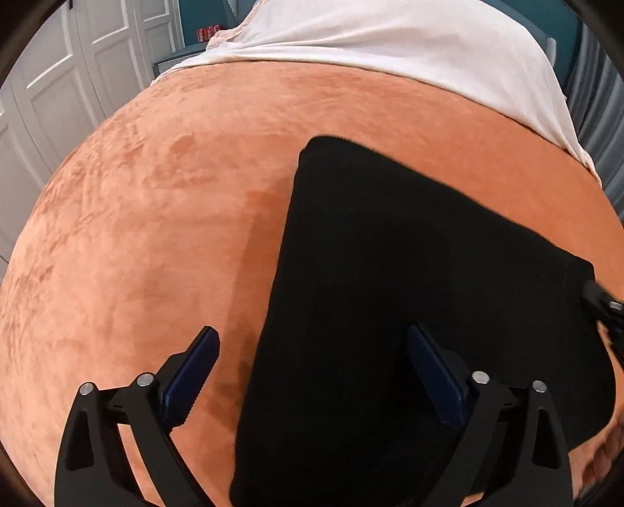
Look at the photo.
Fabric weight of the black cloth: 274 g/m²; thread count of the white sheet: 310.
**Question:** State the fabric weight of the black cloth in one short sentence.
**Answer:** The fabric weight of the black cloth is 274 g/m².

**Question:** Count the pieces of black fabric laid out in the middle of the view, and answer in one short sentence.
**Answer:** There is one piece of black fabric.

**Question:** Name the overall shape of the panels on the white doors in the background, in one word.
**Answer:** Rectangular

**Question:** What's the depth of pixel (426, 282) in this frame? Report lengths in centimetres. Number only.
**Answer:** 11.8

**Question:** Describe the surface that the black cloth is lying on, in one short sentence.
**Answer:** It is lying on a soft, orange, velvety cover that looks like a bedspread.

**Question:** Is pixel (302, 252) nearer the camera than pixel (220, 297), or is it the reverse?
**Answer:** pixel (302, 252)

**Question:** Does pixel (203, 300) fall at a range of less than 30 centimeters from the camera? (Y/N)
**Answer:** Y.

